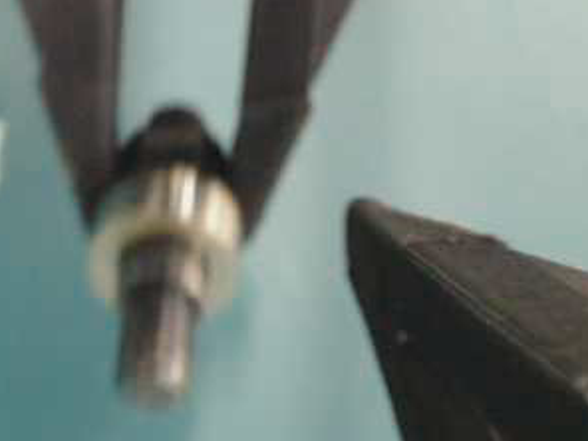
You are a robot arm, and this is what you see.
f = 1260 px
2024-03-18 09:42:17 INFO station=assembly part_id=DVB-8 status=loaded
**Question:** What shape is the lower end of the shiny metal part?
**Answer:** It is a narrow cylinder.

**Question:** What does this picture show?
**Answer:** Two dark, tapered jaws hold a small, blurry metal part with a pale ring around it, while another dark, pointed piece juts in from the right.

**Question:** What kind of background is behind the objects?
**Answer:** A plain blue-green surface

**Question:** Report the depth value at the shaft at pixel (155, 338).
**Answer:** 18.6 cm

**Question:** What's the camera's distance to the point at (348, 322)?
**Answer:** 29.1 cm

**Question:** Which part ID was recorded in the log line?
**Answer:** The recorded part ID was DVB-8.

